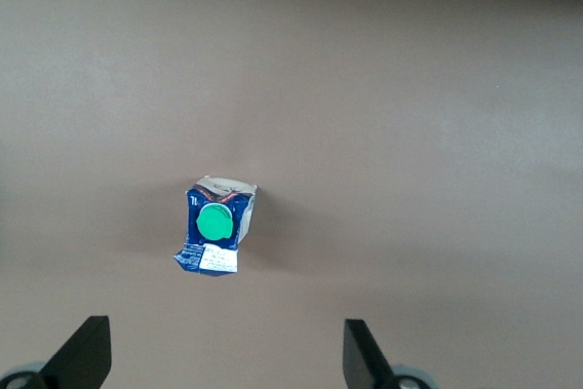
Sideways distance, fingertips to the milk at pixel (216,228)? left: 25 mm
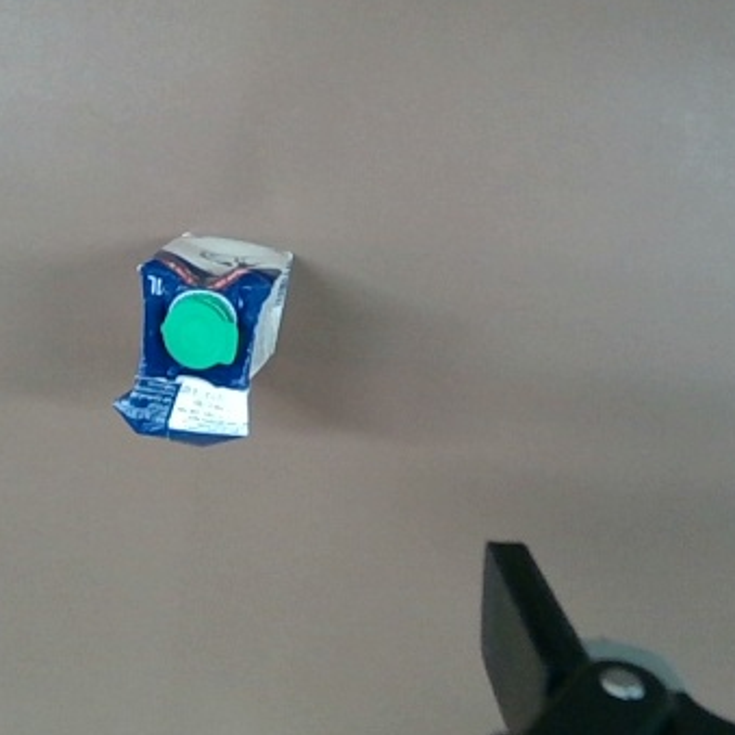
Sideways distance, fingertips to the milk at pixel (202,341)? left: 29 mm
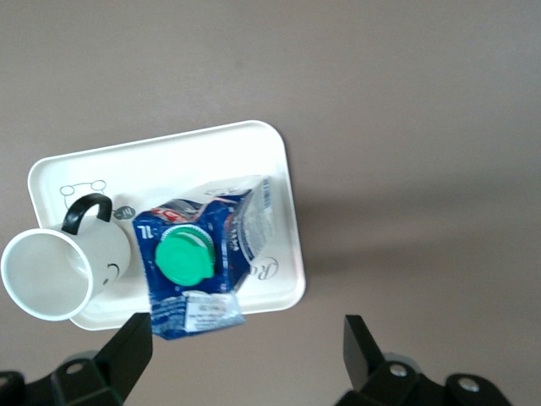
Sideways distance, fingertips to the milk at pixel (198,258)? left: 27 mm
